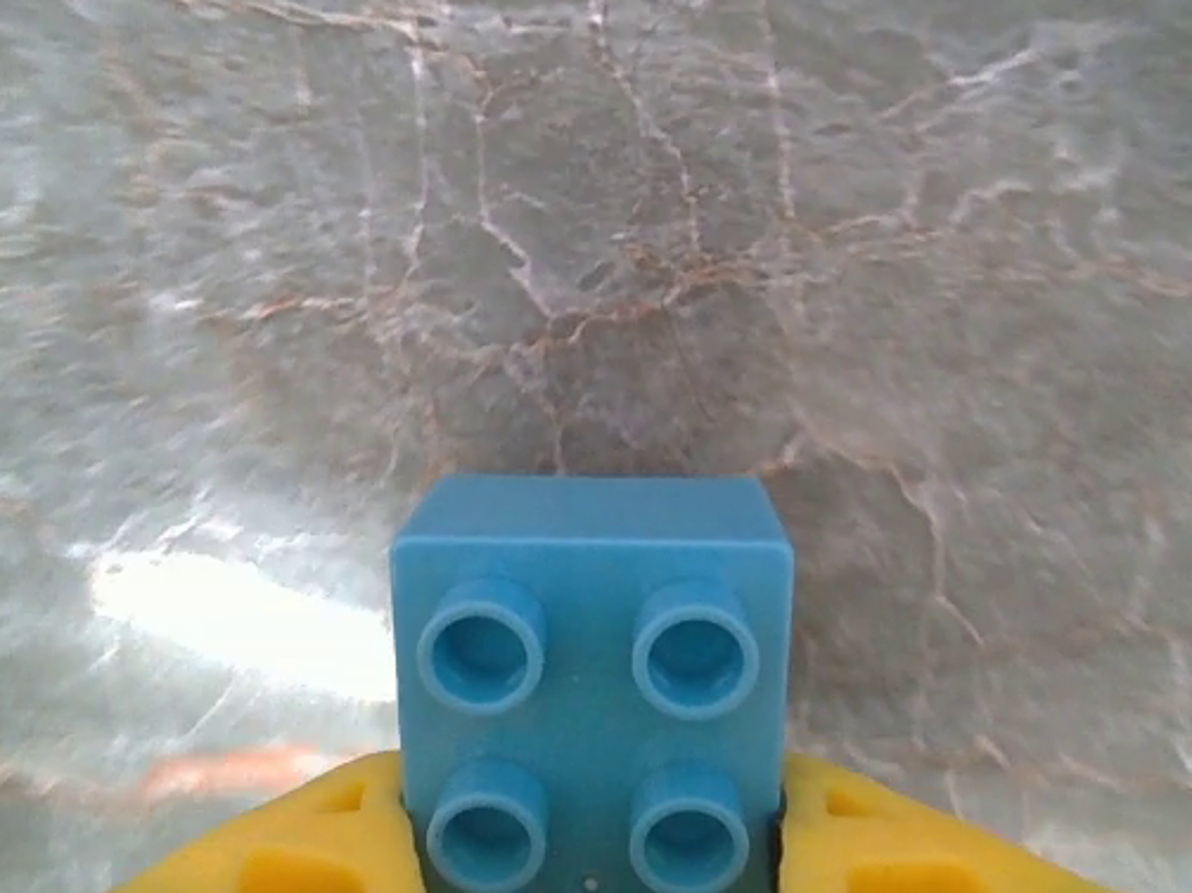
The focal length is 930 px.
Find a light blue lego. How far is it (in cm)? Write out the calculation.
Location: (591, 624)
Edge pixels: (404, 756), (780, 756)
Size in the image = 780 - 404 = 376 px
Real size ~ 3.2 cm
Depth = focal length * real size / size in the image = 930 * 3.2 / 376 = 7.9 cm
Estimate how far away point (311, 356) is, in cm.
10.1
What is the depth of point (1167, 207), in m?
0.096
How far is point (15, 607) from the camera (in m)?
0.109
